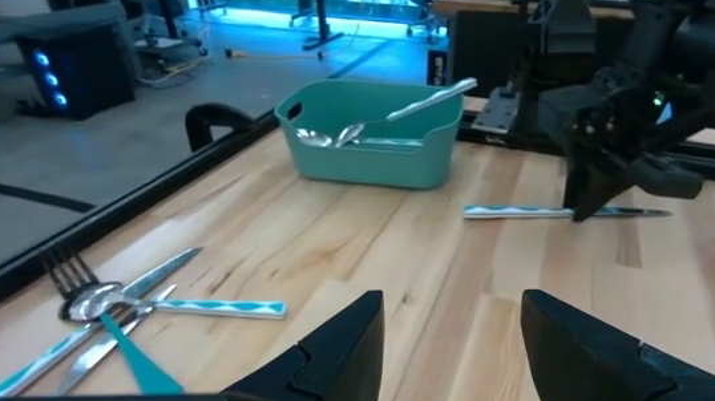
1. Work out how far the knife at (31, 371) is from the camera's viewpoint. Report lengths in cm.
27.7 cm
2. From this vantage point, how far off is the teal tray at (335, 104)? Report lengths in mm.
556 mm
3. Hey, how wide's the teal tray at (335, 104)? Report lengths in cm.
18.8 cm
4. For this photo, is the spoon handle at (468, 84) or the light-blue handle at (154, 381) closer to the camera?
the light-blue handle
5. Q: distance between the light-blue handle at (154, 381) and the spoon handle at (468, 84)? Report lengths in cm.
43.2 cm
